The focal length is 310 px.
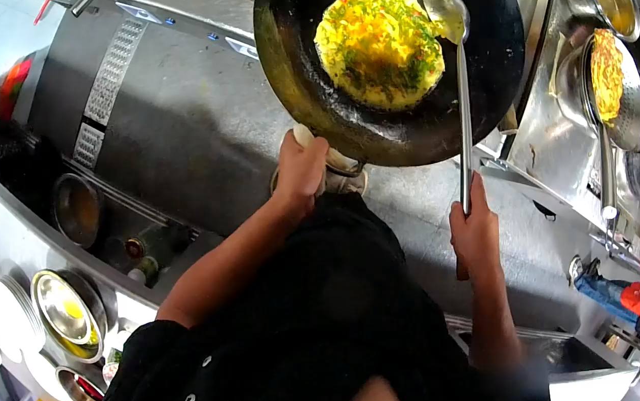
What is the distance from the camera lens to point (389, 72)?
560 mm

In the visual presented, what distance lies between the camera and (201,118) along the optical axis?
54.32 inches

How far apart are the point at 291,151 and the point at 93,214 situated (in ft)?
3.68

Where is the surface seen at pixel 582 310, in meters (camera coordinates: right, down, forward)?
(2.375, 1.083, 1.985)

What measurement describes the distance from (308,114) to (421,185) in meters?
1.14

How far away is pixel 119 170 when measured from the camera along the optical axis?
1.37 metres

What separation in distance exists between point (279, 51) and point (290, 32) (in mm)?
55

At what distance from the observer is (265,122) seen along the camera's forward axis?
1.35 meters

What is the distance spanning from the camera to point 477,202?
402 mm

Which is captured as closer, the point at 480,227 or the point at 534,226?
the point at 480,227

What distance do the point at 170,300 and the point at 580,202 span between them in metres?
1.05

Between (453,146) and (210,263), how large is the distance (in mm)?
424

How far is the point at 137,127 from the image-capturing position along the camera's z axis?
4.400ft

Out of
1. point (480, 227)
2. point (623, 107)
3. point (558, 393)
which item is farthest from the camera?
point (558, 393)

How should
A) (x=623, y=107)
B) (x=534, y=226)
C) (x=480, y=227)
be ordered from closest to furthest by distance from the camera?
(x=480, y=227) < (x=623, y=107) < (x=534, y=226)

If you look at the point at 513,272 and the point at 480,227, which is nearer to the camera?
the point at 480,227

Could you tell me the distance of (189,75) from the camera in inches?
50.99

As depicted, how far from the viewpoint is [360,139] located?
488 millimetres

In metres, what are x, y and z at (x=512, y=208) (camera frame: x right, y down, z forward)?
(1.073, 0.055, 1.519)

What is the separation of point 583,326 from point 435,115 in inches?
114.15

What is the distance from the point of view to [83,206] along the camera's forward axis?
3.495ft

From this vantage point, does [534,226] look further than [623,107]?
Yes

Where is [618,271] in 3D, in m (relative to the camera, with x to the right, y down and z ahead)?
(2.421, 0.643, 1.638)
